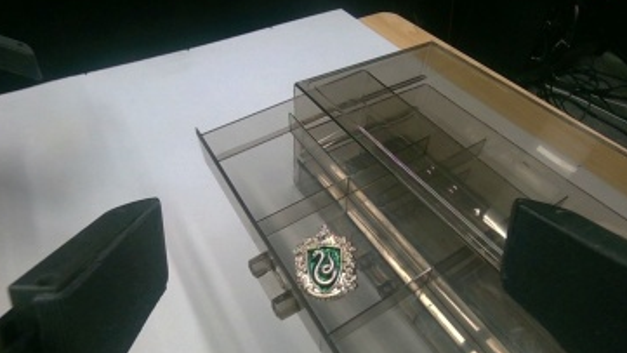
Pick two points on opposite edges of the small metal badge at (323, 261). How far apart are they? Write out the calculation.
Physical span: about 3.0 cm
Edge pixels: (296, 261), (353, 261)
Span in pixels = 353 - 296 = 57 px
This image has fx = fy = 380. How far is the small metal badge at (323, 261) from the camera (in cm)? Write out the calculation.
Distance from the camera = focal length * physical span / span in pixels = 380 * 3.0 / 57 = 20.0 cm
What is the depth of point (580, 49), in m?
1.57
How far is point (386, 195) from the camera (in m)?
0.22
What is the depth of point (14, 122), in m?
0.39
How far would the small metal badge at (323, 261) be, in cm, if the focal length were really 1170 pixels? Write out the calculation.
Distance from the camera = focal length * physical span / span in pixels = 1170 * 3.0 / 57 = 61.6 cm
